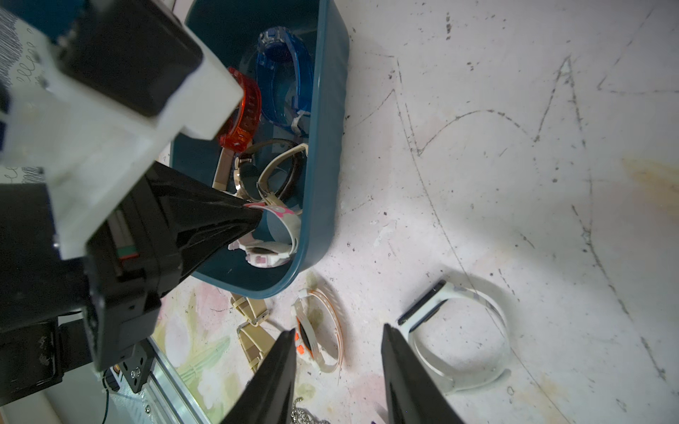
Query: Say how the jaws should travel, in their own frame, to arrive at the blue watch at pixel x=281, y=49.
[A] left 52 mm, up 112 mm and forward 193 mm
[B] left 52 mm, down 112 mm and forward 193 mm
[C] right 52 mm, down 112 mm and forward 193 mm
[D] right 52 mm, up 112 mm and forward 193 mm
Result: A
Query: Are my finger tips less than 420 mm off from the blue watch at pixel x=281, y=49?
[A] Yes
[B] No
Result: A
